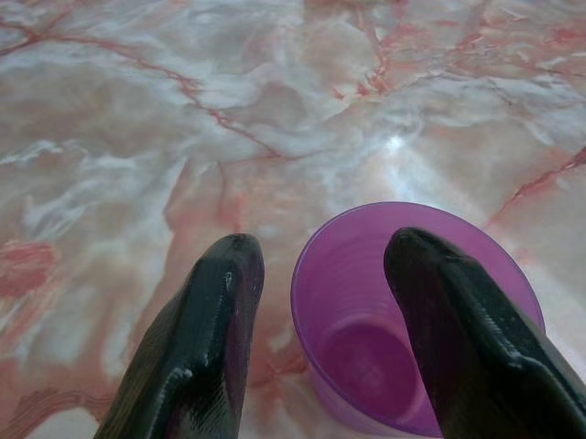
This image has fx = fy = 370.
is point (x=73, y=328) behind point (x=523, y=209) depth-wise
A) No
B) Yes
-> A
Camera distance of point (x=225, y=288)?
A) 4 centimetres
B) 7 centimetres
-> B
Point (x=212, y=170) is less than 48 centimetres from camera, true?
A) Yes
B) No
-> A
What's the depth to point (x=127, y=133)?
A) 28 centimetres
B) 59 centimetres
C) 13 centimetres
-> A
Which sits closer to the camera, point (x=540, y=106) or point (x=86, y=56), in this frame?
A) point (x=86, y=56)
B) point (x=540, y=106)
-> B
